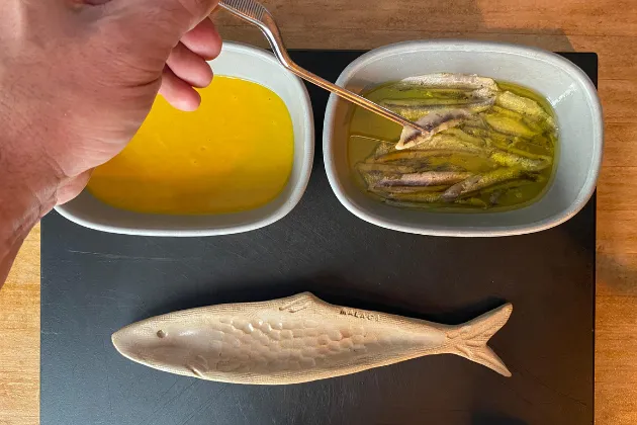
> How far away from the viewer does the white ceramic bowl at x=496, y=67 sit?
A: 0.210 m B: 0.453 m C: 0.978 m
B
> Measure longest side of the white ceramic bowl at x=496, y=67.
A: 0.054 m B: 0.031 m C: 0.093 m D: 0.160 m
D
